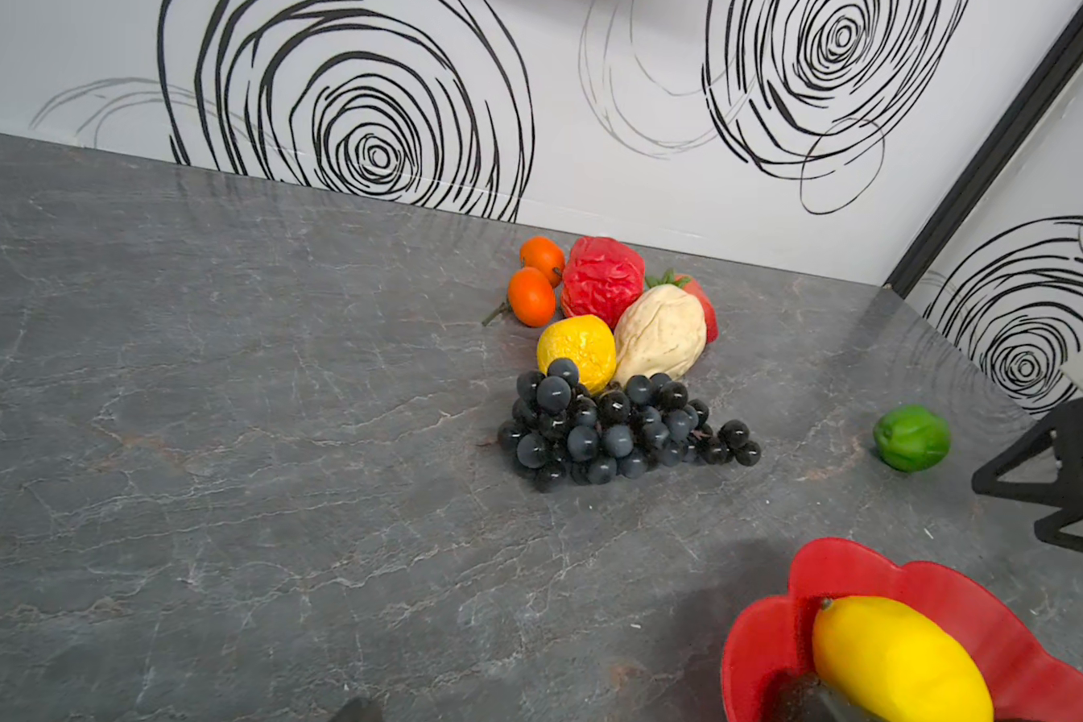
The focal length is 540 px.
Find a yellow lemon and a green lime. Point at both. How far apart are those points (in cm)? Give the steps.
Yellow lemon: pixel (885, 653), depth ≈ 24.5 cm
Green lime: pixel (911, 435), depth ≈ 44.6 cm
Offset in the image plane ≈ 15.3 cm
Depth offset = 44.6 - 24.5 = 20.1 cm
Total distance = sqrt(offset in the image plane^2 + depth offset^2) = sqrt(15.3^2 + 20.1^2) = 25.3 cm
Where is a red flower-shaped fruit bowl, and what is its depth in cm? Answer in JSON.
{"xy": [1035, 687], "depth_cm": 29.2}
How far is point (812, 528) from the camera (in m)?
0.383
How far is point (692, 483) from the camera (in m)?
0.373
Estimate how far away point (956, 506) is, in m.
0.463
